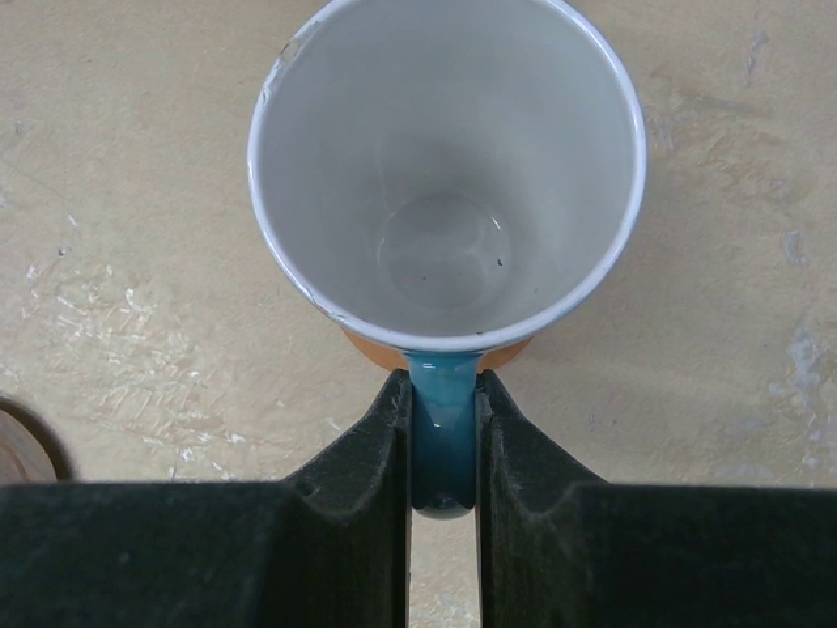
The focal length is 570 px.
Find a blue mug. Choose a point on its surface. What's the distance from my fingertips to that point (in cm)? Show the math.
Where the fingertips would meet: at (445, 381), depth ≈ 15.0 cm
Blue mug: at (446, 138), depth ≈ 16.1 cm
Ahead = object depth − fingertip depth = 16.1 − 15.0 = 1.1 cm
Right of the fingertips ≈ 0.0 cm
Down from the fingertips ≈ -6.8 cm
Distance = √(ahead² + right² + down²) = √(1.1² + 0.0² + (-6.8)²) = 6.9 cm
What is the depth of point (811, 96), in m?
0.233
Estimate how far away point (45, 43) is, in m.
0.227
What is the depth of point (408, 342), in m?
0.111
